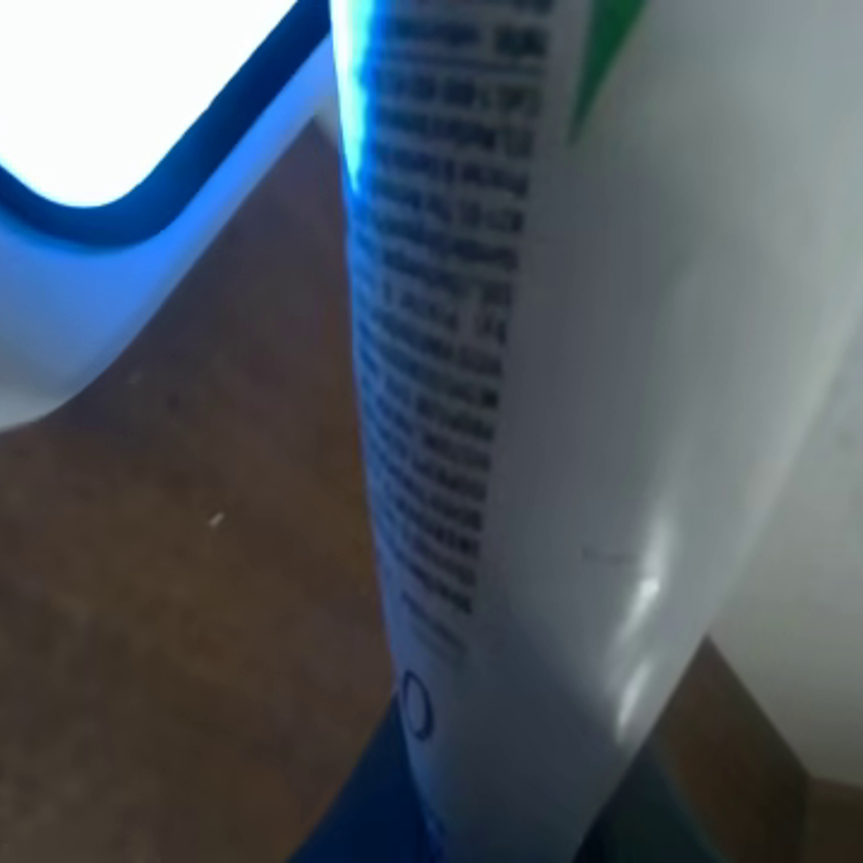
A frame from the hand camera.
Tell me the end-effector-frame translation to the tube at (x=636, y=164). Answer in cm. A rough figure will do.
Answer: 1 right, 7 up, 2 back
